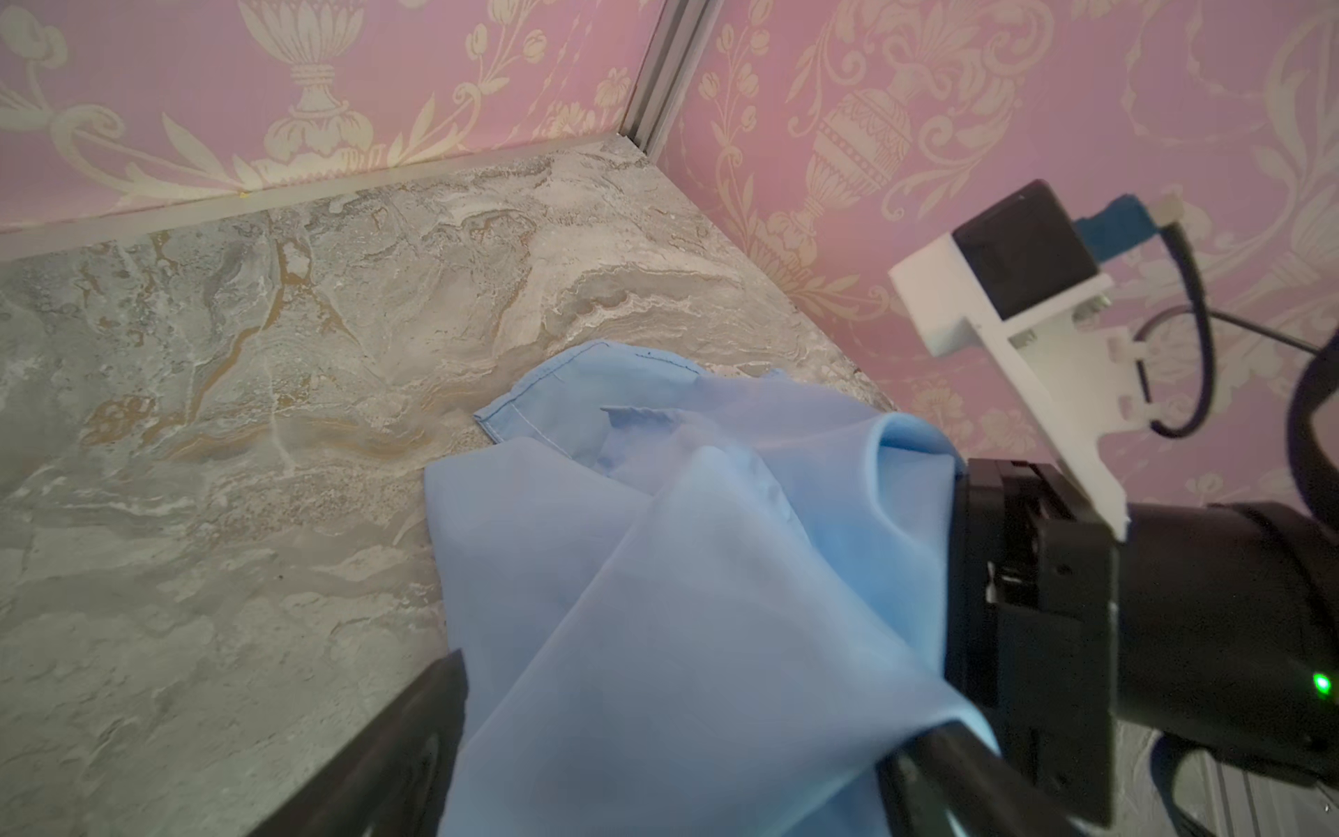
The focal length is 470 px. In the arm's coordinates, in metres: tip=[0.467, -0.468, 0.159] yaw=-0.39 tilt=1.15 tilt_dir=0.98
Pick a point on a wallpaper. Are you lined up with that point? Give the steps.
Wallpaper: pixel (164, 100)
Spot straight below the gripper: (522, 740)
Offset right in the picture ≈ -0.227 m
Offset up in the picture ≈ 0.243 m
Picture right, in the arm's axes = (cos(yaw), sin(yaw)) = (cos(-0.39), sin(-0.39)) = (0.925, -0.380)
Picture up, in the arm's axes = (-sin(yaw), cos(yaw)) = (0.380, 0.925)
Move = offset right × picture right + offset up × picture up = -0.227 × (0.925, -0.380) + 0.243 × (0.380, 0.925) = (-0.118, 0.311) m
Goal = tip + move = (0.467, -0.468) + (-0.118, 0.311) = (0.349, -0.157) m
Distance to move = √((-0.118)² + 0.311²) = 0.333 m
Lined up (within 0.02 m)? 0.333 ≥ 0.02, so no
